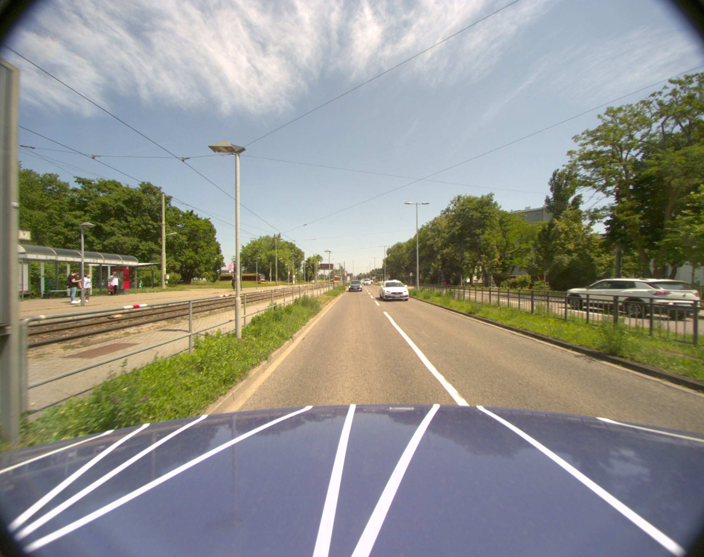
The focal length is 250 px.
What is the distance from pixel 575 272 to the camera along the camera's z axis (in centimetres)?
2391

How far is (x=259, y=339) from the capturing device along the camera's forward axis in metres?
5.47

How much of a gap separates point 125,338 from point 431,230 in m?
68.8

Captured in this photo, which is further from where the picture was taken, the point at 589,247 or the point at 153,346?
the point at 589,247

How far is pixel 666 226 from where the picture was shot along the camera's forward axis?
666 inches

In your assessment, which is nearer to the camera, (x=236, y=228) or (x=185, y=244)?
(x=236, y=228)

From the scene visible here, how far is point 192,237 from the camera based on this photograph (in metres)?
47.3

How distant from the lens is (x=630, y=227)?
1880cm

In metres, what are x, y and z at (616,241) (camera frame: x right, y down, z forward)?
(23.79, -3.61, 22.32)

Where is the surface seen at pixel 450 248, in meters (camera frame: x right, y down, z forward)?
(18.94, -6.26, 48.09)

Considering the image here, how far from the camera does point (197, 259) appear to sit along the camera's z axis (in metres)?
43.5

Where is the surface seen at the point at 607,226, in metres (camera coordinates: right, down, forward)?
(22.55, -4.81, 21.91)

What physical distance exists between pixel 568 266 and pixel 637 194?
25.7 feet

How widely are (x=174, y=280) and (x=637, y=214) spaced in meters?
50.8

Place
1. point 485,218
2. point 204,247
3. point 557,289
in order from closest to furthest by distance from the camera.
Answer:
point 557,289 → point 485,218 → point 204,247

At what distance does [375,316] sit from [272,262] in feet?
244

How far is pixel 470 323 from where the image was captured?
9.23 meters

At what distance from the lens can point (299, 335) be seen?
23.1 ft

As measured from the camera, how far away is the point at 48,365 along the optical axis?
4485 millimetres

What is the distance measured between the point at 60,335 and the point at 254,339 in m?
3.39

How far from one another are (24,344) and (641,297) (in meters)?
16.1

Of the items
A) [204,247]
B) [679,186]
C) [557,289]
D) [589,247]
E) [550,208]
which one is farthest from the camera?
[550,208]
